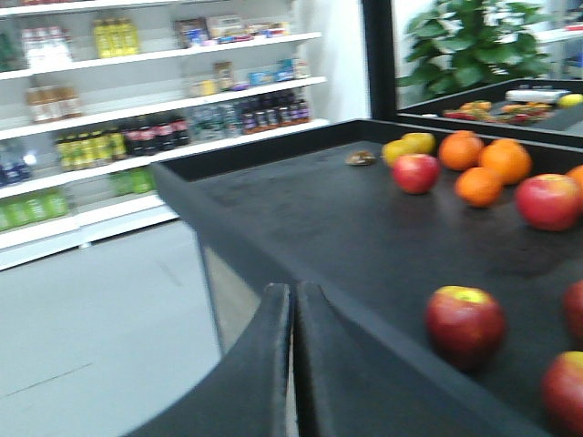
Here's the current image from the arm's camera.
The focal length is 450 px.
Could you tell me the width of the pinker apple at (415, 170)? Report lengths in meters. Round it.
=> It measures about 0.10 m.
